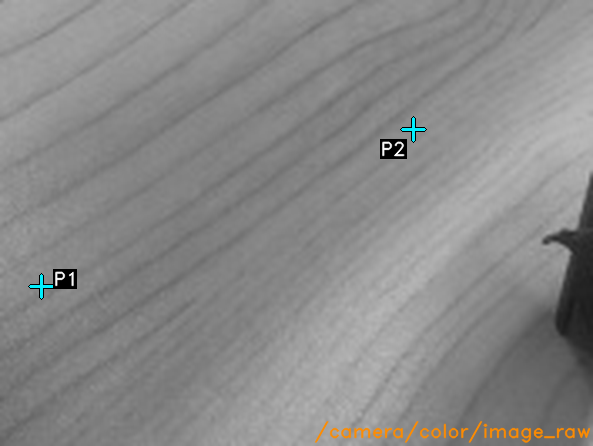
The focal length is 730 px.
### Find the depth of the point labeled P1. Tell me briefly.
Close to 3.7 inches.

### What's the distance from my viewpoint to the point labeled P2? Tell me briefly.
The depth is 4.5 inches.

